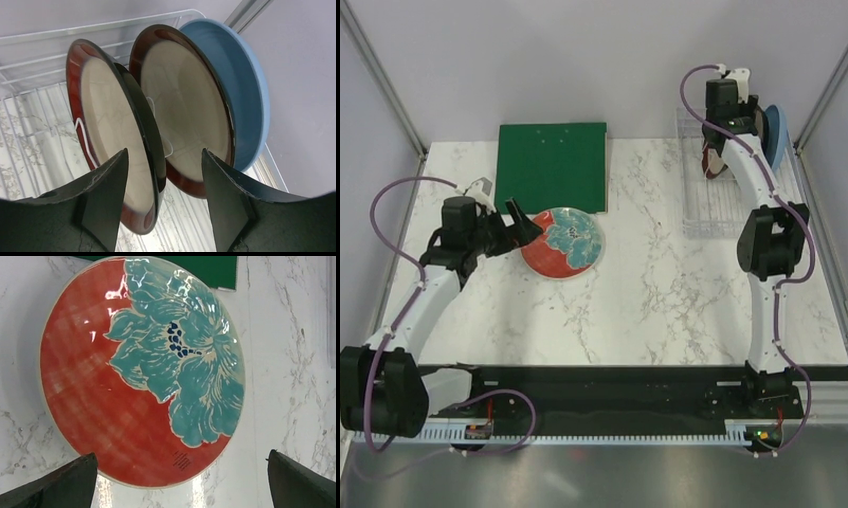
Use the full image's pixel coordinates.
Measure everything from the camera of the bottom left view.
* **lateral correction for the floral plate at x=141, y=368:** left
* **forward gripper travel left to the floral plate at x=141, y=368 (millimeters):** 143
